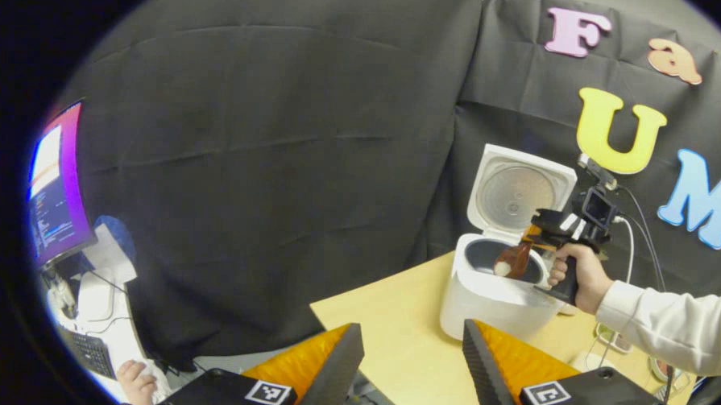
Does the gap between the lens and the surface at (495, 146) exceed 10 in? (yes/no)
yes

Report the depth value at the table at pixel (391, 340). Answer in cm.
48.9 cm

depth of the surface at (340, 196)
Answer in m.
0.952 m

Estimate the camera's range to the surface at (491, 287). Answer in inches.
16.0 in

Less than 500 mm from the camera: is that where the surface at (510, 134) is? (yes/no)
no

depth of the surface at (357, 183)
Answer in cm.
97.1 cm

